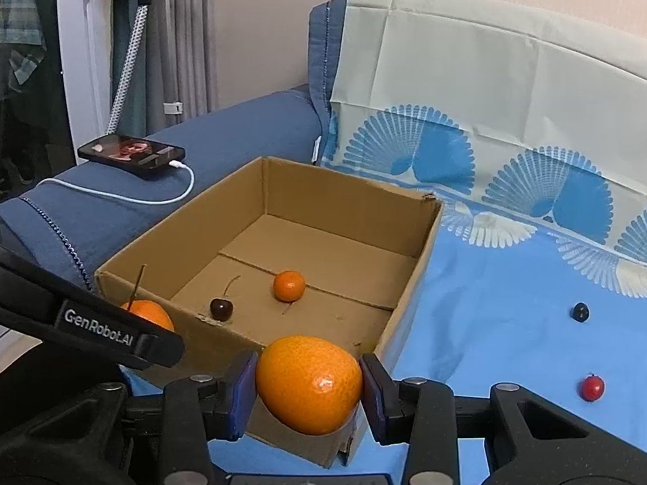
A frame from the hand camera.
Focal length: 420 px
Which of the smooth oval orange citrus at (308, 381) or the dark berry at (222, 308) could the wrist camera touch with a longer straight move?
=> The dark berry.
If the robot turns its camera a little to the left, does the dark berry at (222, 308) move toward the middle of the view?
=> Yes.
